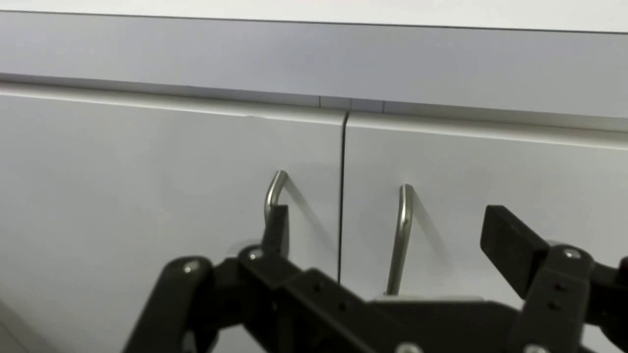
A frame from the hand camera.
Prompt: What's the distance from my viewpoint to pixel (346, 312), in inches?
Response: 3.2 inches, roughly.

Prompt: If I drew a straight line from pixel (14, 195) to pixel (46, 335), how long would it be, in inches?
Response: Just about 11.8 inches.

Prompt: Which would the camera see as farther away: pixel (431, 340) or pixel (46, 335)?
Response: Probably pixel (46, 335).

Prompt: Depth estimate for pixel (135, 258), please. Answer in inches.
Response: About 13.7 inches from the camera.

Prompt: Can you measure pixel (346, 312) to pixel (431, 340), in inches?
Response: Roughly 0.8 inches in a straight line.

